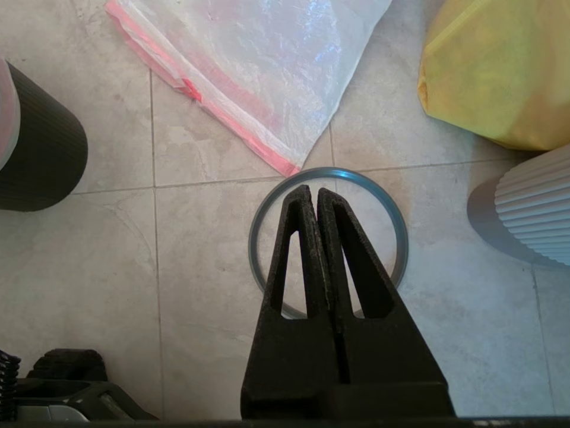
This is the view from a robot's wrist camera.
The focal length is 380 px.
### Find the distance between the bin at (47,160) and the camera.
54.4 cm.

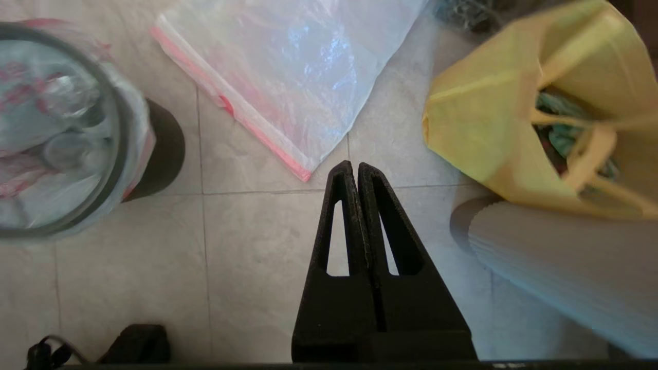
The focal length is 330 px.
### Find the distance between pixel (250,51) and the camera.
62.0 cm.

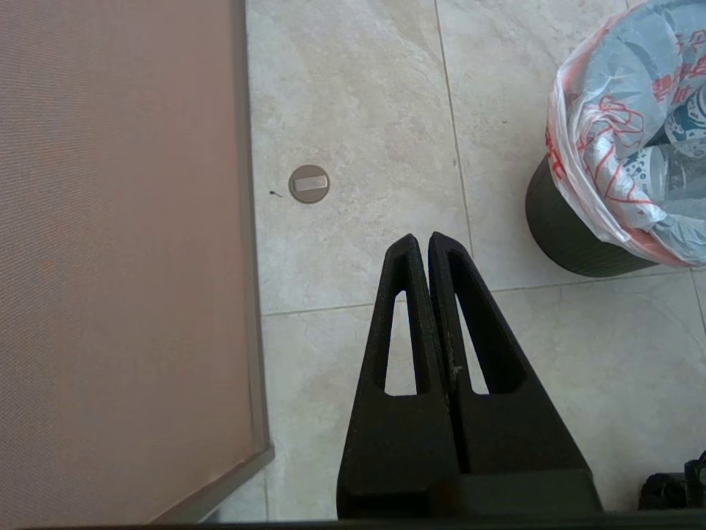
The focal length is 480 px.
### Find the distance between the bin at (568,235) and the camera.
55.3 cm.

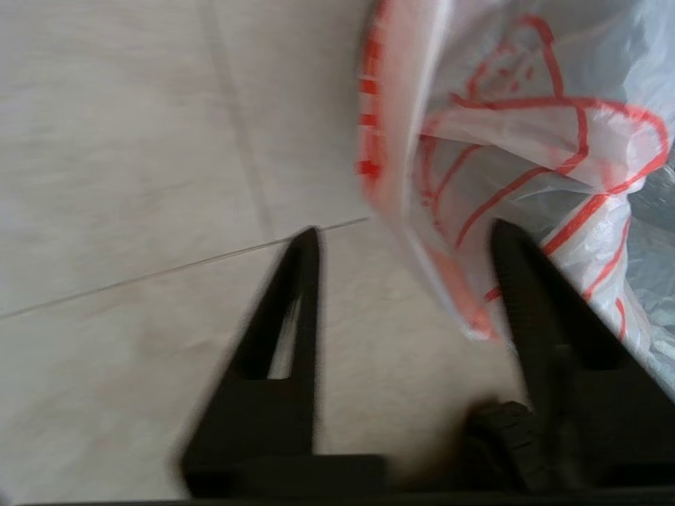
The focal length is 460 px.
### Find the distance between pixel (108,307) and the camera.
38.6 cm.

